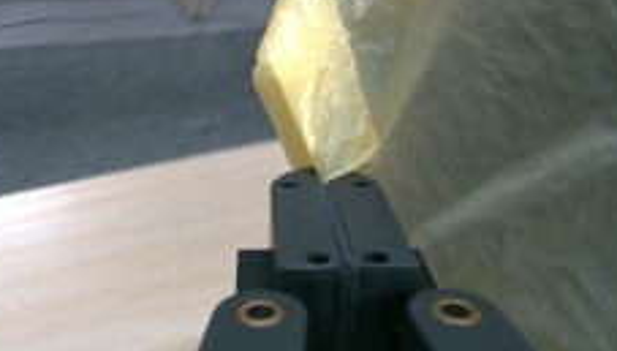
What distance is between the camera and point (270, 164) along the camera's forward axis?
40.2 cm

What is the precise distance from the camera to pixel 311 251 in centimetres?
8.4

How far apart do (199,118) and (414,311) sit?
4.485ft

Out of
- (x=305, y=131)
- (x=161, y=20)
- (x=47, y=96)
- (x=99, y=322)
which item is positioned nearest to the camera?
(x=305, y=131)

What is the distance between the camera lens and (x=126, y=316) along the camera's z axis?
0.961 feet

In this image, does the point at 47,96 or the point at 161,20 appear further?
the point at 161,20

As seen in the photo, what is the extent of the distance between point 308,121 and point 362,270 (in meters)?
0.053

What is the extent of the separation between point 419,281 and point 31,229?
0.934 ft

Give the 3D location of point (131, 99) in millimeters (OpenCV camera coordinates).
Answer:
(-421, -181, 1383)

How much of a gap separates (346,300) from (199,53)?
1578mm

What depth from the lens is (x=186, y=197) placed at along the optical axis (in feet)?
1.178

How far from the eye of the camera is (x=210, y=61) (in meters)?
1.576

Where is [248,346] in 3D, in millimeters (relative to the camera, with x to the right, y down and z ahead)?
(-7, 19, 65)

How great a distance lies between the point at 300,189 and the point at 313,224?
0.67 inches

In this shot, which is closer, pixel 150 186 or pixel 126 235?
pixel 126 235

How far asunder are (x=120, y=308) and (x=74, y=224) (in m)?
0.060

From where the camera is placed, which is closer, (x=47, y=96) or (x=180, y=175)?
(x=180, y=175)

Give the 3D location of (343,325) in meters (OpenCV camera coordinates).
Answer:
(0.005, 0.021, 0.082)

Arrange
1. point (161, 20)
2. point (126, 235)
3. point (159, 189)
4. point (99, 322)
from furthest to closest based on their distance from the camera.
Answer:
point (161, 20), point (159, 189), point (126, 235), point (99, 322)

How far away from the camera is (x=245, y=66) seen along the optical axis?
1.599 meters

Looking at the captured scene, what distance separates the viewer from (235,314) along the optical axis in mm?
70

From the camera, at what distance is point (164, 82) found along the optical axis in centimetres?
146.1

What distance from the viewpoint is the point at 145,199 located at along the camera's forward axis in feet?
1.146
